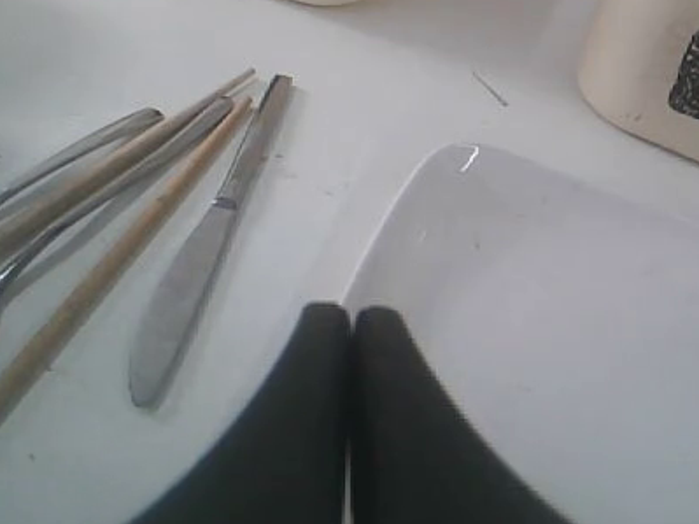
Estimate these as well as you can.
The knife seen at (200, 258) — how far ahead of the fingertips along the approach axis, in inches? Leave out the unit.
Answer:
8.8
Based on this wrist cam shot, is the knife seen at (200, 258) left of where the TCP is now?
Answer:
yes
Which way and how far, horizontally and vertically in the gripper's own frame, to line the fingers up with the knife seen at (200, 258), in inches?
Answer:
2.4 left, 4.1 down
